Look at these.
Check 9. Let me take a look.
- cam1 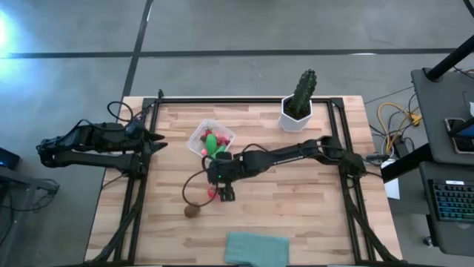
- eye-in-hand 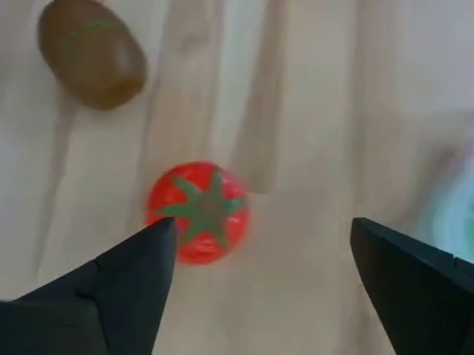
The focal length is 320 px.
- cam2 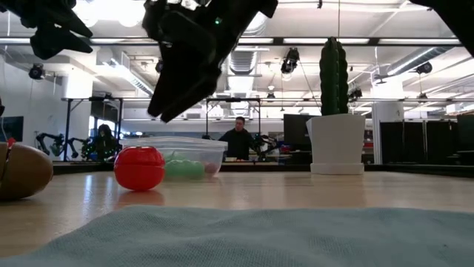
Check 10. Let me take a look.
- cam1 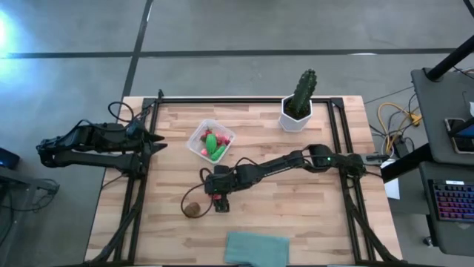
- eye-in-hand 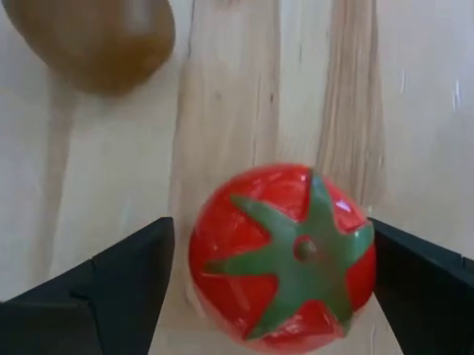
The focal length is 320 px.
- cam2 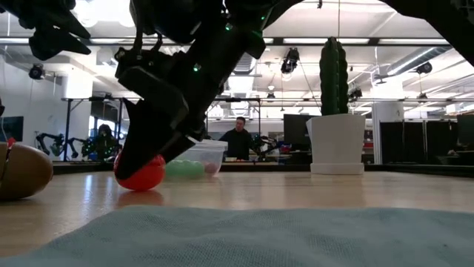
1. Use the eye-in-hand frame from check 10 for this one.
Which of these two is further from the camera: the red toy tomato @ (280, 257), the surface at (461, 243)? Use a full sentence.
In terms of distance to the camera, between the red toy tomato @ (280, 257) and the surface at (461, 243) the larger belongs to the surface at (461, 243).
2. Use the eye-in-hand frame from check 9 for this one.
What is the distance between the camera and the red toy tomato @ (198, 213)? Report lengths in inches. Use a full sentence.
The red toy tomato @ (198, 213) has a depth from the camera of 6.2 in.
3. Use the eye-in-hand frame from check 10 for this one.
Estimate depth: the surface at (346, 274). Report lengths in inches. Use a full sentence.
The range from the camera to the surface at (346, 274) is 3.2 in.
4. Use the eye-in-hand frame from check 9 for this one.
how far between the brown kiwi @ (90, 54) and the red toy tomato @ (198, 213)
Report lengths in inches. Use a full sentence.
Taking depth into account, the brown kiwi @ (90, 54) and the red toy tomato @ (198, 213) are 4.3 in apart.
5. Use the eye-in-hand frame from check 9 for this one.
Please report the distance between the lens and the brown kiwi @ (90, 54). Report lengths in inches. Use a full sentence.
The distance from the camera to the brown kiwi @ (90, 54) is 7.1 in.
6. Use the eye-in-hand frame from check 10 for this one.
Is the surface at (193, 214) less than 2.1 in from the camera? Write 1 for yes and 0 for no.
0
